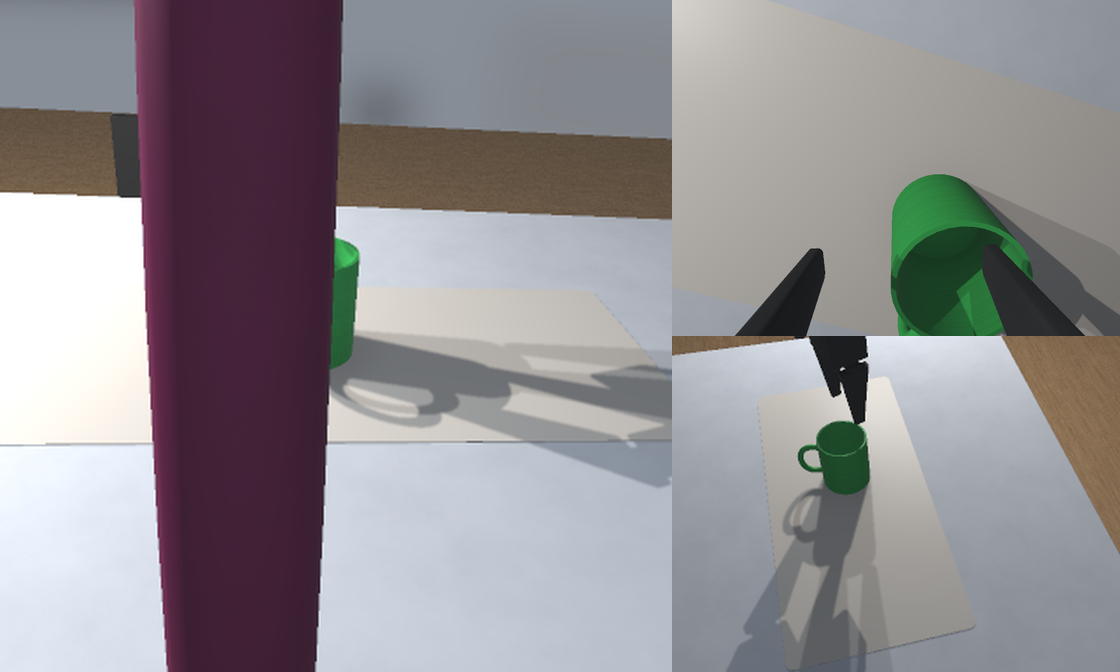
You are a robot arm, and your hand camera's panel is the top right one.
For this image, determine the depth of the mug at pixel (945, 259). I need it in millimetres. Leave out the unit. 260
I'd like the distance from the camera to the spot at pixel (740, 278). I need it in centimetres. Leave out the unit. 27.4
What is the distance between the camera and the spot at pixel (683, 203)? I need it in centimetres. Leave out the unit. 25.4
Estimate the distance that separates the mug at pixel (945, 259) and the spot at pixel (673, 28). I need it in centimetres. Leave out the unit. 29.4
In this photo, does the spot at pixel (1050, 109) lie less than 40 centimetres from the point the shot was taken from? yep
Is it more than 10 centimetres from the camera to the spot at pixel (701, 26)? yep
